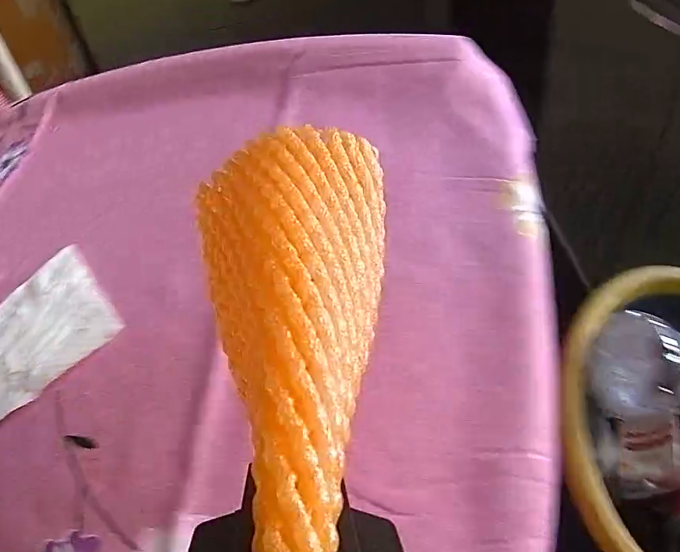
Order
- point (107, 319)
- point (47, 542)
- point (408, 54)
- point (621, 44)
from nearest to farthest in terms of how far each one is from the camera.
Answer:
point (47, 542)
point (107, 319)
point (408, 54)
point (621, 44)

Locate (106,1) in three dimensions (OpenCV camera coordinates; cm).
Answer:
(-79.1, -105.4, 139.9)

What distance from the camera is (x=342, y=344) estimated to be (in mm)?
97

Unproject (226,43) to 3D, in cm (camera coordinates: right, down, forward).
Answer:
(-39.8, -90.3, 165.0)

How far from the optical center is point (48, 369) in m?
0.227

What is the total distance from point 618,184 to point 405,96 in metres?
0.661

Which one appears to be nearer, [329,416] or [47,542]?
[329,416]

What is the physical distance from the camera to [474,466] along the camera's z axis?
179mm

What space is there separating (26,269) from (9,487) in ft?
0.525

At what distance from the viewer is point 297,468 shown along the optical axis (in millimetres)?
81

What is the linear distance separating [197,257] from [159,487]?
133mm

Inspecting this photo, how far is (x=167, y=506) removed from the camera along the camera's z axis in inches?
6.95

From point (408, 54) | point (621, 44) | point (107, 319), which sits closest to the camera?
point (107, 319)

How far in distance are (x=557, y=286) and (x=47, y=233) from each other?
0.995 meters

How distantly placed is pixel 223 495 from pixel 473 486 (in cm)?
10.3

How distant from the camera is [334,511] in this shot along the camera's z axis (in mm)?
80

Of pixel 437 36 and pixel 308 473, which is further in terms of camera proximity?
pixel 437 36

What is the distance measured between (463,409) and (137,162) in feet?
0.963

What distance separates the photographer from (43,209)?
32.7 cm

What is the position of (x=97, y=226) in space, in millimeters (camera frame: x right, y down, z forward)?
(-163, -39, 300)

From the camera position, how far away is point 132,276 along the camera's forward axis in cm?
26.4

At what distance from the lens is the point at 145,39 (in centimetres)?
156.1

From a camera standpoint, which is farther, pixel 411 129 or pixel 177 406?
pixel 411 129
